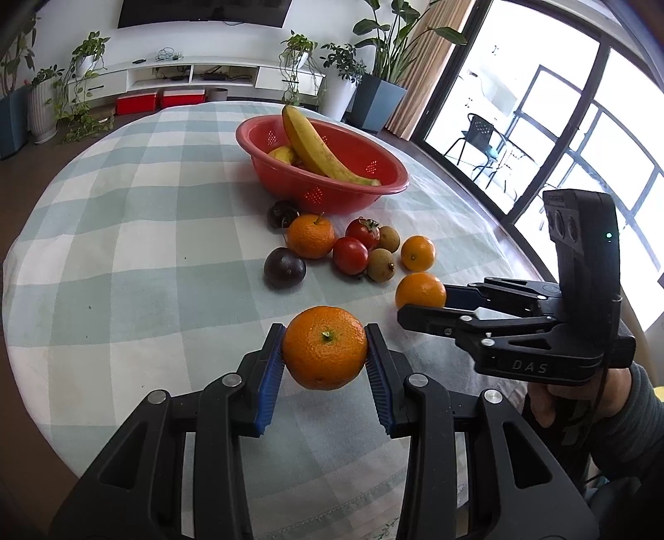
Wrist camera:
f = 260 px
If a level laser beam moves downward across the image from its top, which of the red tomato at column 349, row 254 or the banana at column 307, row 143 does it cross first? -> The banana
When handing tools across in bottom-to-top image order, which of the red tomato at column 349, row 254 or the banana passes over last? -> The banana
